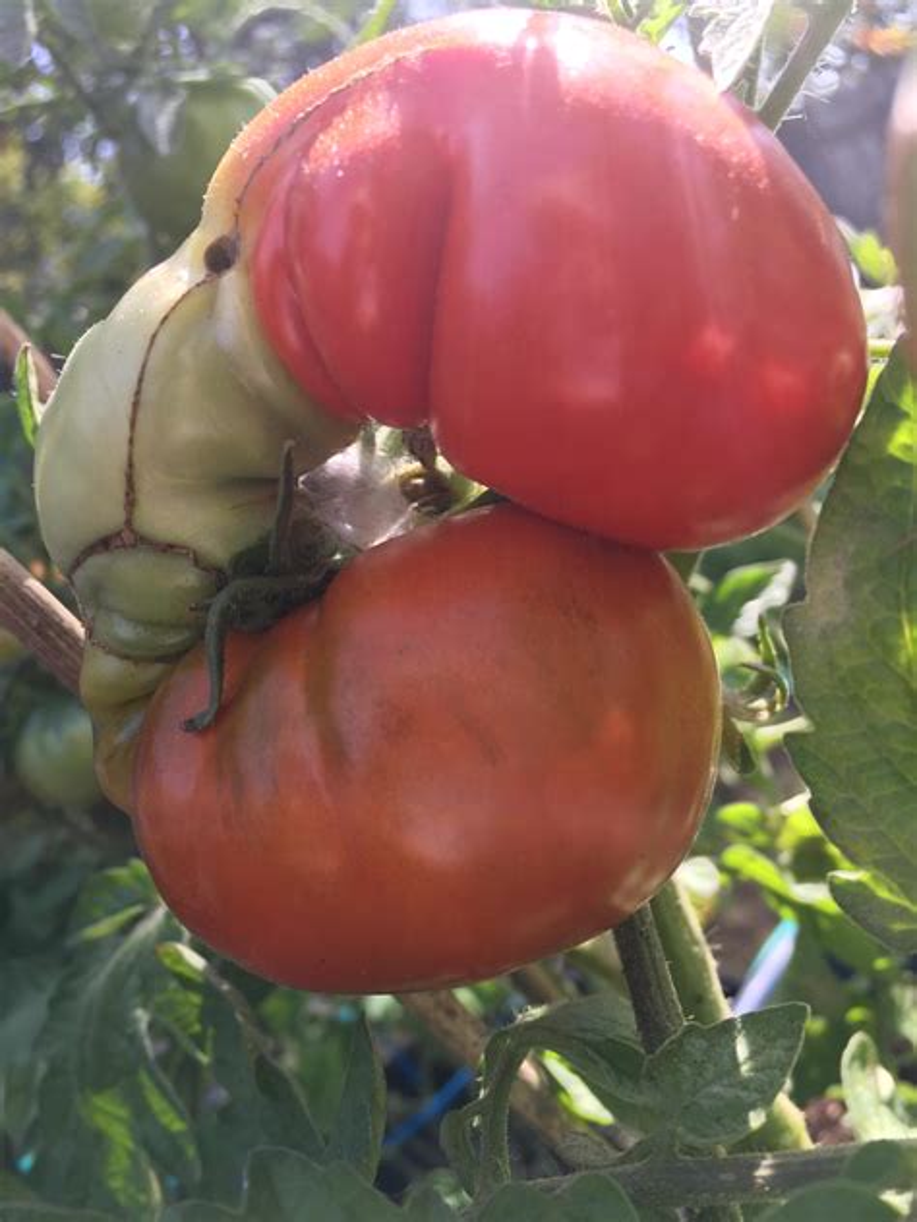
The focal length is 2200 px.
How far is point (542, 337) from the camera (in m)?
0.311
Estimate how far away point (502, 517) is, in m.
0.343
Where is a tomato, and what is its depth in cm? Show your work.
Position in the image: (438, 762)
Edge pixels: (159, 878), (705, 646)
Size in pixels = √((705 - 159)² + (878 - 646)²) = 593 px
Physical size ≈ 9.0 cm
Distance = focal length · physical size / size in pixels = 2200 · 9.0 / 593 = 33.4 cm
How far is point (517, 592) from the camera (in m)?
0.333
